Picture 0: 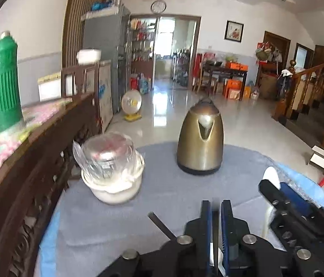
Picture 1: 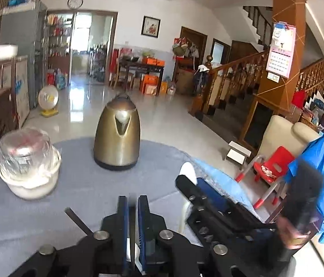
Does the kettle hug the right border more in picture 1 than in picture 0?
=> no
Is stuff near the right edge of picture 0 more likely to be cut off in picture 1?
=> no
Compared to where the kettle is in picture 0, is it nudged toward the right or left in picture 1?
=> left
